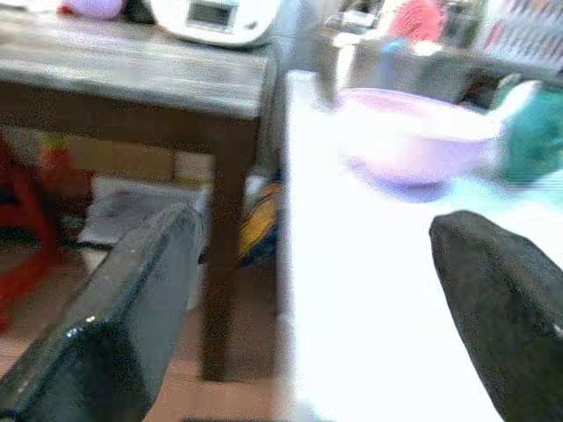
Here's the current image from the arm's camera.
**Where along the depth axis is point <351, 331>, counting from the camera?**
Measured from the camera, point <351, 331> is 17.4 centimetres away.

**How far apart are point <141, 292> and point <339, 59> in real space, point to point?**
Between point <141, 292> and point <339, 59>, the distance is 52.8 centimetres.

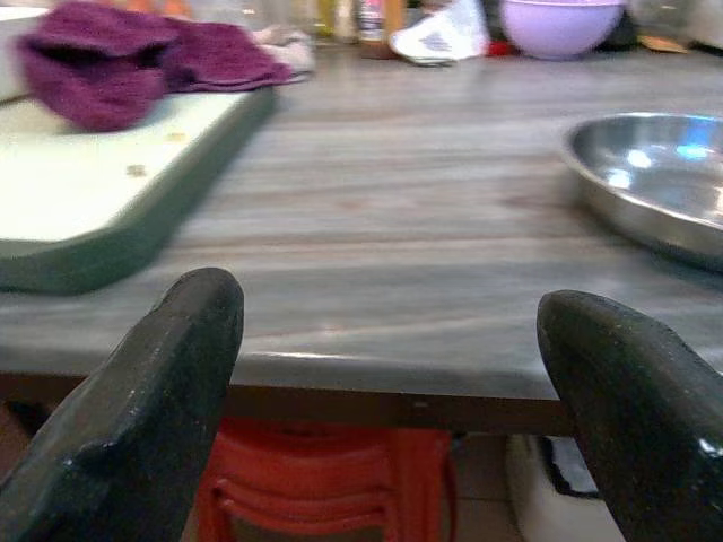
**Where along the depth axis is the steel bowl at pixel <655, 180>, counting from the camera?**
Measured from the camera, the steel bowl at pixel <655, 180> is 25.1 centimetres away.

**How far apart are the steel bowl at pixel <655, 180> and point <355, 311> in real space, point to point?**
Between the steel bowl at pixel <655, 180> and point <355, 311>, the distance is 19.1 centimetres.

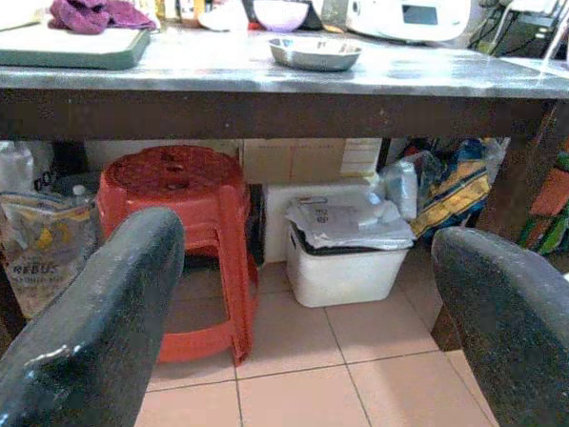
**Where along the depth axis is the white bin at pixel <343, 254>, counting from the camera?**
Measured from the camera, the white bin at pixel <343, 254> is 103.8 centimetres away.

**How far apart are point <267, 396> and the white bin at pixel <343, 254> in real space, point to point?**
Between point <267, 396> and the white bin at pixel <343, 254>, the distance is 40.2 centimetres.

